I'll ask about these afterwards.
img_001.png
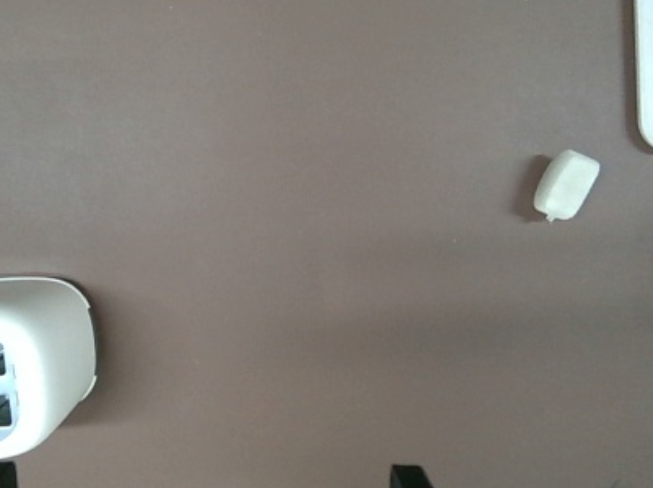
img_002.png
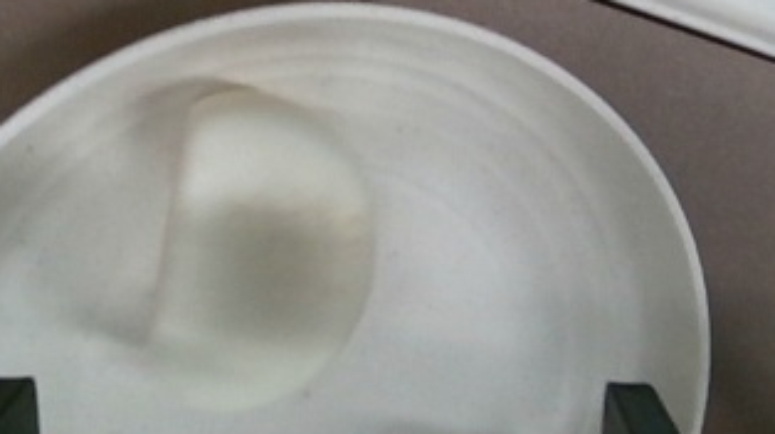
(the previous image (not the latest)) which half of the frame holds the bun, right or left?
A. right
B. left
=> A. right
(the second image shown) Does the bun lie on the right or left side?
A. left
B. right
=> A. left
